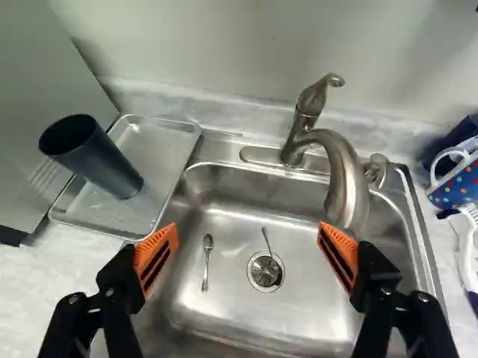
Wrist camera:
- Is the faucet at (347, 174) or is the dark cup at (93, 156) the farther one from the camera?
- the dark cup
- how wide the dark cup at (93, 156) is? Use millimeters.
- roughly 81 millimeters
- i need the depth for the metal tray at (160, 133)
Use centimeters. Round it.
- roughly 50 centimeters
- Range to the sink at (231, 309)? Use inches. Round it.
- roughly 19 inches
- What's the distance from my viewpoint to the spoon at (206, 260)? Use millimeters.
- roughly 534 millimeters
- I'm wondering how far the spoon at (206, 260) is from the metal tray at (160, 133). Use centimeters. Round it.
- roughly 39 centimeters
